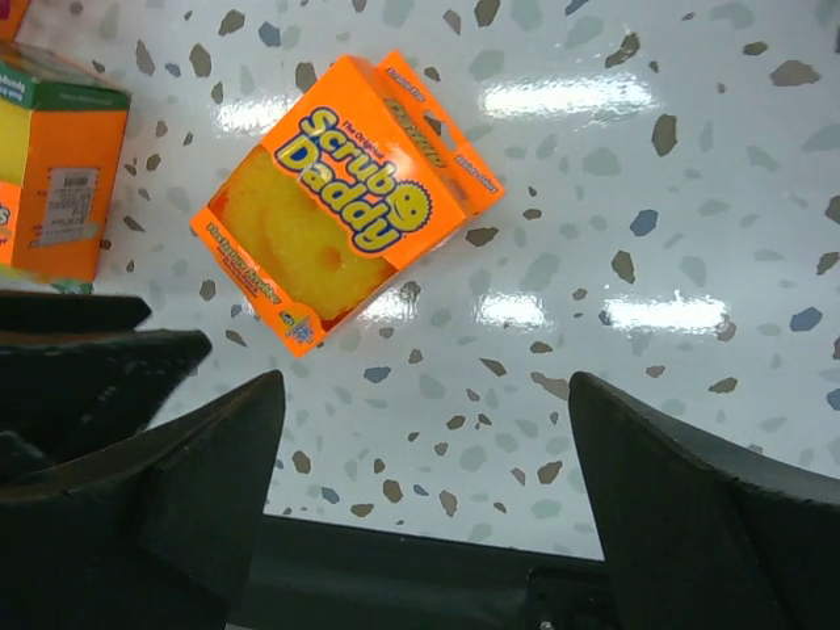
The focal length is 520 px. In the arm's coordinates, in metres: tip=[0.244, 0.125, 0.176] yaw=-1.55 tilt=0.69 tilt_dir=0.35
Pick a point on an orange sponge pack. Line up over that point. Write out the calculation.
Orange sponge pack: pixel (357, 184)
Going straight down, the gripper lands at: (500, 289)
Gap right in the image ≈ -0.071 m
Gap up in the image ≈ 0.059 m
Image right, in the arm's axes = (cos(yaw), sin(yaw)) = (cos(-1.55), sin(-1.55)) = (0.021, -1.000)
Image up, in the arm's axes = (-sin(yaw), cos(yaw)) = (1.000, 0.021)
Move = gap right · image right + gap up · image up = -0.071 · (0.021, -1.000) + 0.059 · (1.000, 0.021) = (0.058, 0.072) m
Goal = tip + move = (0.244, 0.125) + (0.058, 0.072) = (0.302, 0.197) m
Distance to move = √(0.058² + 0.072²) = 0.092 m
Lined up to begin with (within 0.02 m)? 0.092 ≥ 0.02, so no
